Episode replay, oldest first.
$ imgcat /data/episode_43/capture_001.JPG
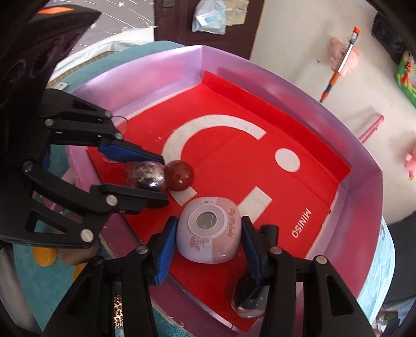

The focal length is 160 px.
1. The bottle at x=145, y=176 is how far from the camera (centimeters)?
11.0
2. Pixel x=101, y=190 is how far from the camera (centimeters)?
8.3
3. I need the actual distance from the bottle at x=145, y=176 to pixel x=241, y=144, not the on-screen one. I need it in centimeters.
11.0
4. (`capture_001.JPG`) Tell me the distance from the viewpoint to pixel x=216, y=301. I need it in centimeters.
9.8
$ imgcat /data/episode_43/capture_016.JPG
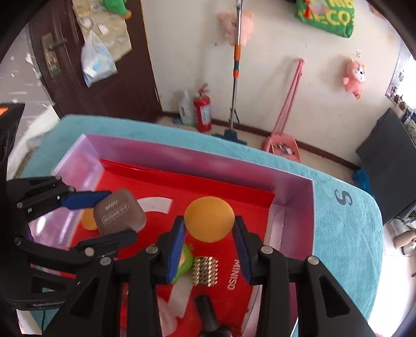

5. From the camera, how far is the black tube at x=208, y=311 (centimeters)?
11.5
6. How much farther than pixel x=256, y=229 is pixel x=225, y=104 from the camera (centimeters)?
94.0
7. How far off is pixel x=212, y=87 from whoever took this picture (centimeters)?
101.5
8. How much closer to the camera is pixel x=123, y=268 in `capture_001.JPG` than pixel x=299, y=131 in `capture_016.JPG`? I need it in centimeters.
98.0
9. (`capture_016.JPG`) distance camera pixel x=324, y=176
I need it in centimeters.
21.0
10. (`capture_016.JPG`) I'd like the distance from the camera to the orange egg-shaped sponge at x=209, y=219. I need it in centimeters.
11.8
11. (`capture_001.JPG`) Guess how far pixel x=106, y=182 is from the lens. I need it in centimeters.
13.5
